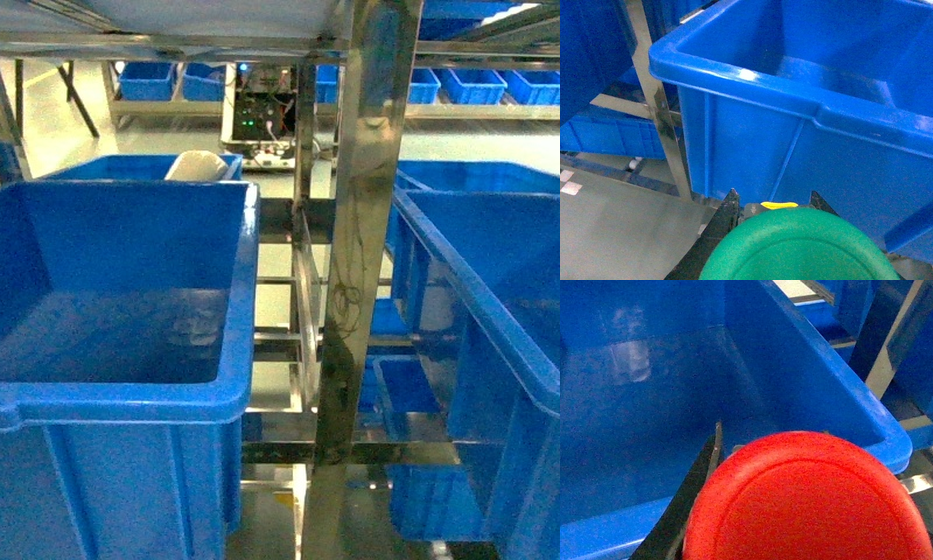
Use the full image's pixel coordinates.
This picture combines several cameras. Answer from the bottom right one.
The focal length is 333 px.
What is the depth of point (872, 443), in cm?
23.7
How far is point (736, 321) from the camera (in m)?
0.572
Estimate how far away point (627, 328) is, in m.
0.614
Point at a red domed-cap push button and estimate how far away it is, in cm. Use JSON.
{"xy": [807, 499], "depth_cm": 5.8}
